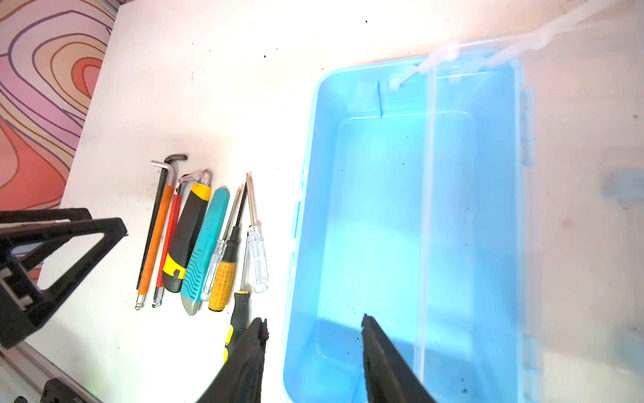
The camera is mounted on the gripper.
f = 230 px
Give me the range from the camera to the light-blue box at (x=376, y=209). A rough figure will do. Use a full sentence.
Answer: The distance from the camera to the light-blue box at (x=376, y=209) is 0.24 meters.
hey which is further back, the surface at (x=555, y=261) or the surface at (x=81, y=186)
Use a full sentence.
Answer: Out of the surface at (x=555, y=261) and the surface at (x=81, y=186), the one further from the camera is the surface at (x=81, y=186).
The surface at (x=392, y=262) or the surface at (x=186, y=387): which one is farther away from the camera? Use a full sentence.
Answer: Comparing the surface at (x=186, y=387) and the surface at (x=392, y=262), the more distant object is the surface at (x=186, y=387).
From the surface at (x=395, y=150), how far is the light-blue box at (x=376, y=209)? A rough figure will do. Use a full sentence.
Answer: The straight-line distance between the surface at (x=395, y=150) and the light-blue box at (x=376, y=209) is 0.06 meters.
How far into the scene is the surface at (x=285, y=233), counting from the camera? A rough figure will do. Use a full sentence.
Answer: Along the camera's viewing axis, the surface at (x=285, y=233) is 0.28 meters out.
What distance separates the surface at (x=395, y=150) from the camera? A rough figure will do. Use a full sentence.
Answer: From where the picture was taken, the surface at (x=395, y=150) is about 0.24 meters away.
